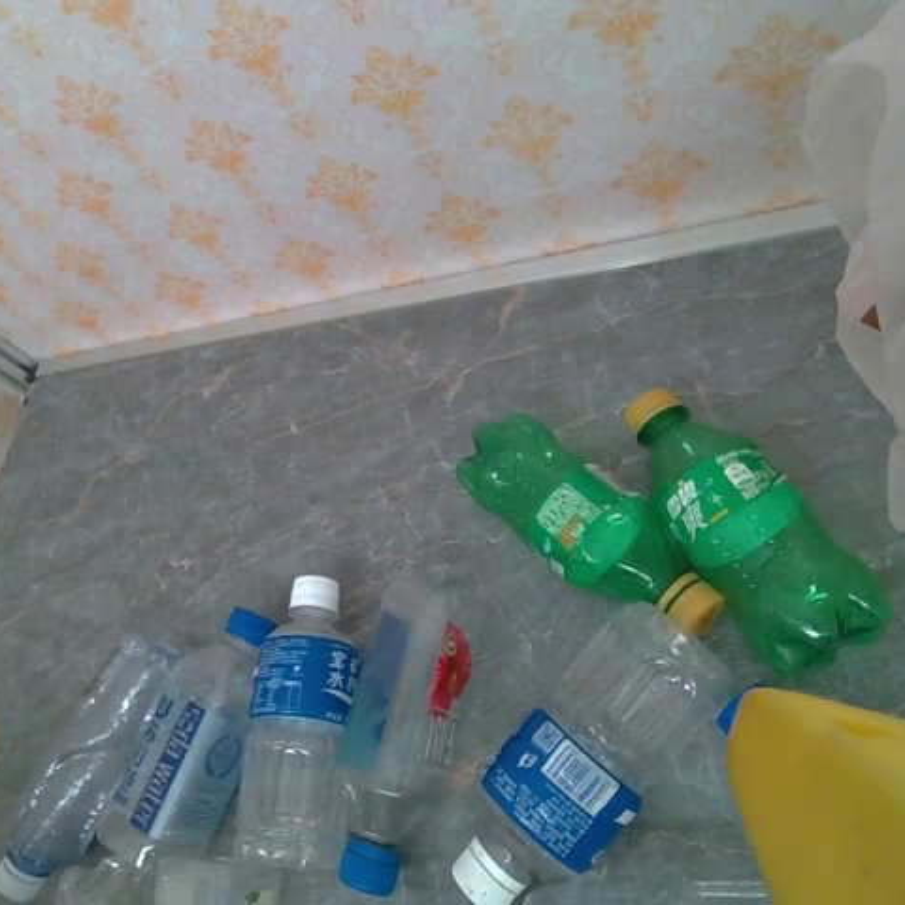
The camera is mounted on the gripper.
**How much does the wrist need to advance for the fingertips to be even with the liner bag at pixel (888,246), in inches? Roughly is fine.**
The liner bag at pixel (888,246): 3 inches.

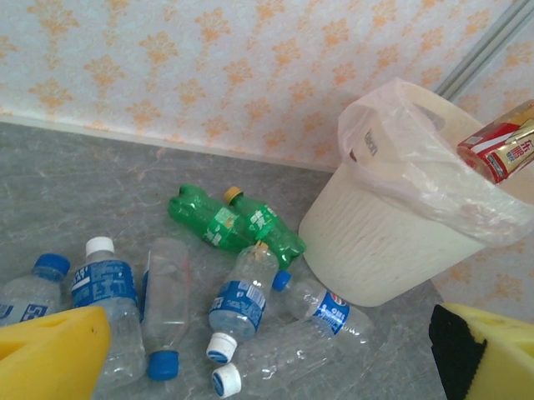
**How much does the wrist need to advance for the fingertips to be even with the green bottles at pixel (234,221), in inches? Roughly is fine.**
The green bottles at pixel (234,221): 14 inches.

